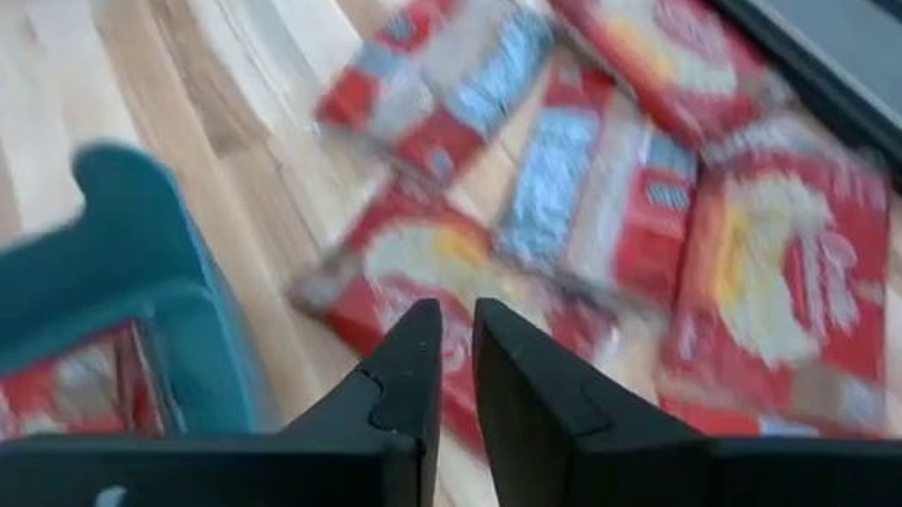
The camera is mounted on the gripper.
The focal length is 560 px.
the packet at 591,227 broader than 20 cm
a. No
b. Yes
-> a
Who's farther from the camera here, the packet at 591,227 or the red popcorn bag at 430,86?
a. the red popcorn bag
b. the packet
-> a
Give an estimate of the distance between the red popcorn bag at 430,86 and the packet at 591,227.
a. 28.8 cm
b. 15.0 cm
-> b
